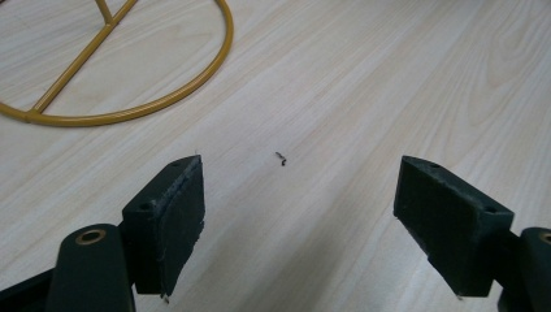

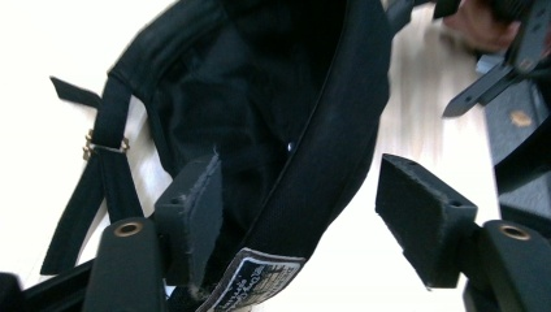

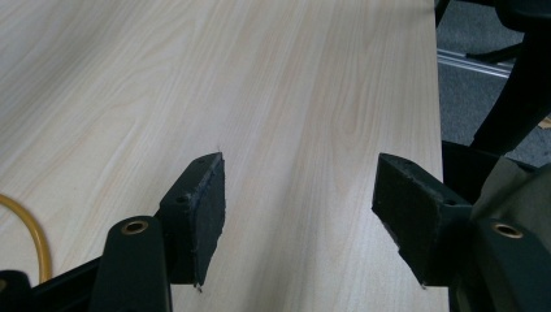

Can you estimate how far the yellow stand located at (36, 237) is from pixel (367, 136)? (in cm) 22.5
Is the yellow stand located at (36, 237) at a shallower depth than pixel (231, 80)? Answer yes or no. yes
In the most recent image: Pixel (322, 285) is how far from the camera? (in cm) 15.9
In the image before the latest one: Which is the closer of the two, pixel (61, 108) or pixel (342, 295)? pixel (342, 295)
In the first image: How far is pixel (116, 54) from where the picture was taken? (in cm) 17.6
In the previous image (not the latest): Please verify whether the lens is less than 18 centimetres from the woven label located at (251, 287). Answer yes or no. yes
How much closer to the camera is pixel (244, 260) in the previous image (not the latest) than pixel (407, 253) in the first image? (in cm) 4.0
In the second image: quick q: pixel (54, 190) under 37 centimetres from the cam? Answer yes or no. yes
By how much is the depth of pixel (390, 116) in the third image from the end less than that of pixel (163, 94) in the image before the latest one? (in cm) 4.6
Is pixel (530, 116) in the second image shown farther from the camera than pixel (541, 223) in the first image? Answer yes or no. yes
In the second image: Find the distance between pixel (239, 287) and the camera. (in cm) 9.1
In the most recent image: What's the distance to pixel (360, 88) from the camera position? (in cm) 24.0
